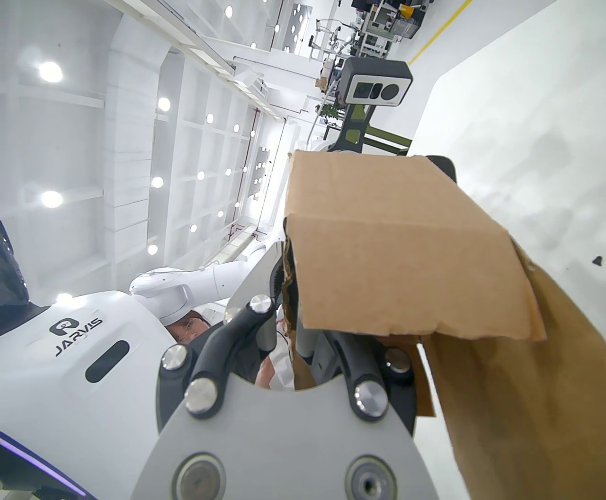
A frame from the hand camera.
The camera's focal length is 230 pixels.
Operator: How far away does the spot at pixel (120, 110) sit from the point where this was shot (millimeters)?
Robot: 3335
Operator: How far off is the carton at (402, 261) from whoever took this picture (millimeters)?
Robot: 66
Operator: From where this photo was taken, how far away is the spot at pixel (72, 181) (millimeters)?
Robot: 3154
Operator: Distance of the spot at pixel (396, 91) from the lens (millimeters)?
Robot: 225
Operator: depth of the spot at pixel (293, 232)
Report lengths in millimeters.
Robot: 70
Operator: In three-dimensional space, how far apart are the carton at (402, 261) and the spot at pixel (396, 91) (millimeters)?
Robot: 235
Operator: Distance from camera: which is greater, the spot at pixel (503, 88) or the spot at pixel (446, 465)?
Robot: spot at pixel (503, 88)
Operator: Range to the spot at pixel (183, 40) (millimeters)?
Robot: 3512
